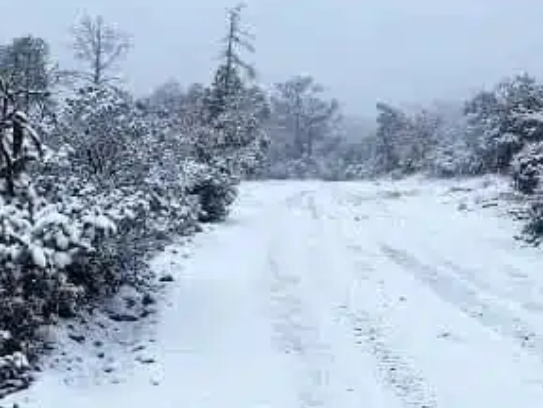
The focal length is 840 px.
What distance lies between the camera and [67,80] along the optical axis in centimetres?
1603

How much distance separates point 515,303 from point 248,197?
22601 mm

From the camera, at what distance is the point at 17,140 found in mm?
2524

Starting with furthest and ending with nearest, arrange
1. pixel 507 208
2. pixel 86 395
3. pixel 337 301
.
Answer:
pixel 507 208, pixel 337 301, pixel 86 395

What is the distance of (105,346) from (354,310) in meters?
3.99

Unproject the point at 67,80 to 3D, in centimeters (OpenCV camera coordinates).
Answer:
(-395, -240, 1603)

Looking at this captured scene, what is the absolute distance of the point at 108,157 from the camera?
13.6 metres

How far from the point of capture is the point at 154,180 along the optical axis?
1435cm

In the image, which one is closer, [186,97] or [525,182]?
[525,182]

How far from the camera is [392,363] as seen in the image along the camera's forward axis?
32.8 ft

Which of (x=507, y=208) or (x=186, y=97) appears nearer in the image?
(x=507, y=208)

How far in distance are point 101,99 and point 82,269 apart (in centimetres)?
391

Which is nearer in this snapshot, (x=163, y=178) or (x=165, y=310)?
(x=165, y=310)

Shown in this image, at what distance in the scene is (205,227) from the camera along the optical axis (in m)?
23.4

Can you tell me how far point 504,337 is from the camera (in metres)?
11.2

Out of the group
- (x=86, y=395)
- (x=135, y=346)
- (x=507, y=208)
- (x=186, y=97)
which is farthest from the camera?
(x=186, y=97)

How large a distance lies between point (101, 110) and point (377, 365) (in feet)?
21.9

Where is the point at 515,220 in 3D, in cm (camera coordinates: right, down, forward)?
(699, 46, 2515)

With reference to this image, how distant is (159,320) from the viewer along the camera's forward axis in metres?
12.0

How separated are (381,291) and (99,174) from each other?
5.02 metres

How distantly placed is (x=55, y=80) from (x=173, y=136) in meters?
6.44

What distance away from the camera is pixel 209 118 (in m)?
34.1

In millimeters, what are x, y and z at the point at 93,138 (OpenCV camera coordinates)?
(-2894, -1062, 13526)
